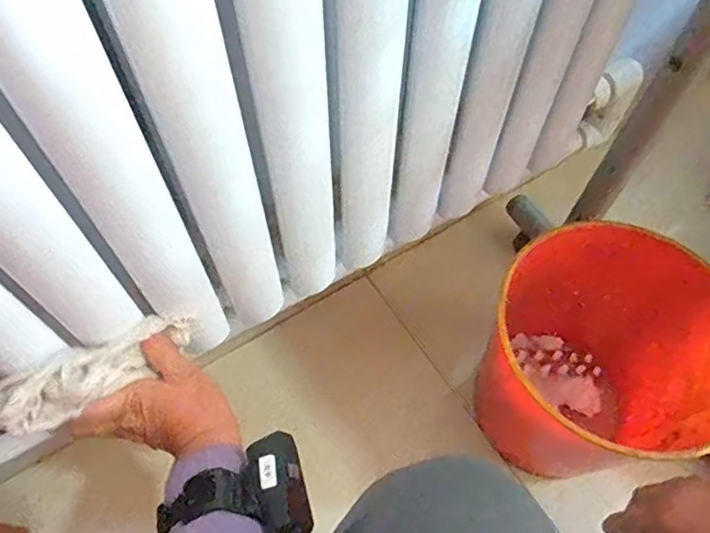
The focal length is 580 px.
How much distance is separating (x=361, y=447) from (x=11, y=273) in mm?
526

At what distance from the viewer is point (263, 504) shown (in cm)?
39.4

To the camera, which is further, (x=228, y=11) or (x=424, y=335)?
(x=424, y=335)

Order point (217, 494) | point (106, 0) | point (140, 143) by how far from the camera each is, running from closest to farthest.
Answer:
point (106, 0) → point (140, 143) → point (217, 494)

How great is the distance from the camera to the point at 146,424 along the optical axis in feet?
1.482

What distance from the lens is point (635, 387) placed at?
713 mm

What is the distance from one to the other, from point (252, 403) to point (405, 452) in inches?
8.31

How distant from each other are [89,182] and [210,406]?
213mm

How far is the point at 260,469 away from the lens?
0.409 meters

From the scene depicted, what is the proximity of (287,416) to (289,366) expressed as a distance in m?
0.067

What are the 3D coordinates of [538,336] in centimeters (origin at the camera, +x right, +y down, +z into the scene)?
(24.4, 9.4, 78.5)

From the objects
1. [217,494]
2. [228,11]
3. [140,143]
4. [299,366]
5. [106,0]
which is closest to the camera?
[106,0]

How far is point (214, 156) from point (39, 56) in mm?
127

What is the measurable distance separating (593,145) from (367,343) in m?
0.394

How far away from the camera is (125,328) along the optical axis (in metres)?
0.451

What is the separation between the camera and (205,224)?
41.6 centimetres

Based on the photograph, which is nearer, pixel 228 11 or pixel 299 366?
pixel 228 11

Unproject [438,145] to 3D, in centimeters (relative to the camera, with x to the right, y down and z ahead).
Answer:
(7.3, -10.6, 51.3)

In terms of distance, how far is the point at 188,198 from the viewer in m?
0.383

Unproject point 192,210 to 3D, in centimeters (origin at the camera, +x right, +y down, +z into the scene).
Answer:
(-11.3, -3.9, 39.6)

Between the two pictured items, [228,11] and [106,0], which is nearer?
[106,0]

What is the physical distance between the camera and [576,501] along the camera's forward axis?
0.707m

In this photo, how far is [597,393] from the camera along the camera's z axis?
0.755m
